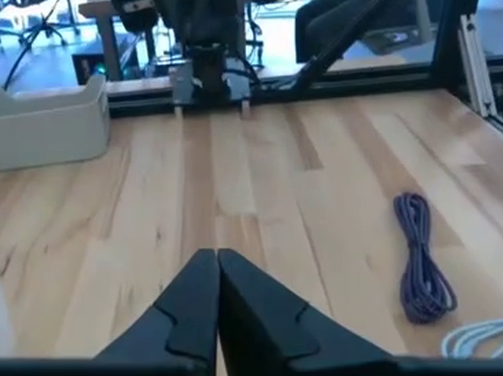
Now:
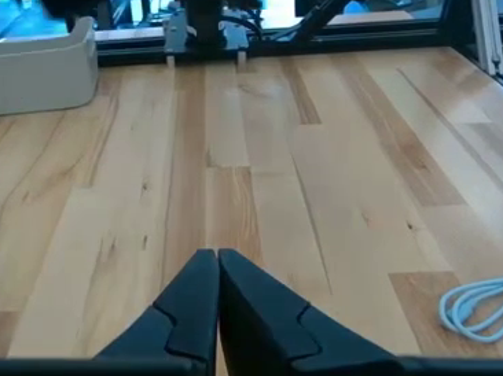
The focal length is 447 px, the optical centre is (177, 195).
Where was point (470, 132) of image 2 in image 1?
[465, 173]
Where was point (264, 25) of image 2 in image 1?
[265, 73]
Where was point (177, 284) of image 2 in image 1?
on the gripper
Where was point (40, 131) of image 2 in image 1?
[58, 183]
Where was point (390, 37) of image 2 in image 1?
[386, 82]
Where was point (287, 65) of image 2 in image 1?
[289, 111]
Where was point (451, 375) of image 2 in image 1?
on the gripper
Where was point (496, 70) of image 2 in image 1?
[488, 112]
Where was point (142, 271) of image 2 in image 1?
hidden
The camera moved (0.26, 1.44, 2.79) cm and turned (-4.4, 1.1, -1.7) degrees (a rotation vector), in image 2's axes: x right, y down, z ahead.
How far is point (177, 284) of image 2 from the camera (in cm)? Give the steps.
In image 1: it moves with the camera, so can't triangulate
Estimated depth: about 8.4 cm
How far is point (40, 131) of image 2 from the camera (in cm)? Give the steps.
In image 1: (58, 183)
Lens distortion: small
Without the rotation = (58, 183) rotated by (4.4, -1.1, 1.7) degrees = (49, 145)
Disparity in y = 145 - 131 = 14 px
Pixels from centre = 145 - 195 = -50 px
Depth = (focal length * move down - pixels from centre * move ahead) / disparity = (447 * 1.44 - (-50) * 2.79) / 14 = (643.68 - (-139.5)) / 14 = 783.18 / 14 = 55.9 cm
